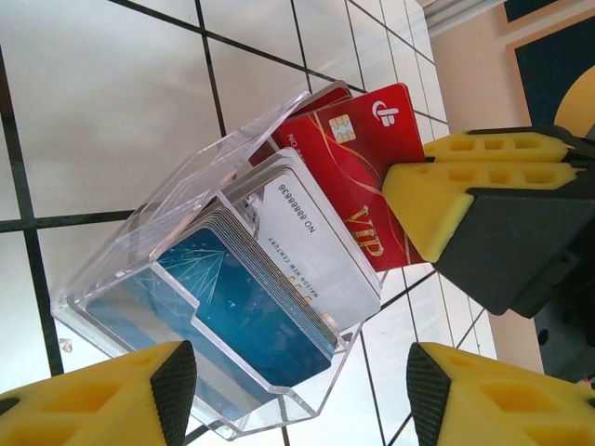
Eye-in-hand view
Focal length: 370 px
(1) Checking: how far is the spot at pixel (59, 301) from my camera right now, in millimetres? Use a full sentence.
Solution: From where the picture was taken, the spot at pixel (59, 301) is about 130 millimetres away.
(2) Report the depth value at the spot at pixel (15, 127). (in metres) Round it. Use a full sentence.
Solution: Looking through the camera, the spot at pixel (15, 127) is about 0.13 metres away.
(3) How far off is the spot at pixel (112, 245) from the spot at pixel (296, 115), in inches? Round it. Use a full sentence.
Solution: As the crow flies, the spot at pixel (296, 115) to the spot at pixel (112, 245) is 4 inches.
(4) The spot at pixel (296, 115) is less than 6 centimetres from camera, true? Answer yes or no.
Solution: No.
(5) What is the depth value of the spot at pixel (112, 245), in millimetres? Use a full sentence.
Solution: The camera is separated from the spot at pixel (112, 245) by 144 millimetres.
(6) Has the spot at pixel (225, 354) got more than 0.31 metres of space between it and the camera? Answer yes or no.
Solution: No.
